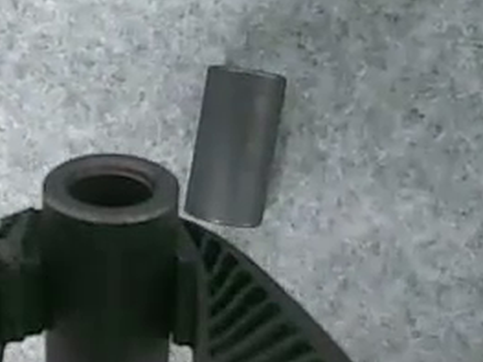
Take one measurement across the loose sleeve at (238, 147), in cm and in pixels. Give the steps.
Real span ~ 1.8 cm
Endpoints: (195, 140), (275, 153)
Span in pixels = sqrt((275 - 195)**2 + (153 - 140)**2) = 81 px
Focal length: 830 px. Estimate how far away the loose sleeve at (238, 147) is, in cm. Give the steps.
Distance = focal length * real span / span in pixels = 830 * 1.8 / 81 = 18.4 cm
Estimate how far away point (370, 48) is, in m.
0.192
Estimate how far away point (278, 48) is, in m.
0.196
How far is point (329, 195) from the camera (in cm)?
19.3
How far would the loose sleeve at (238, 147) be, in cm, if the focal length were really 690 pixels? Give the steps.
Distance = focal length * real span / span in pixels = 690 * 1.8 / 81 = 15.3 cm
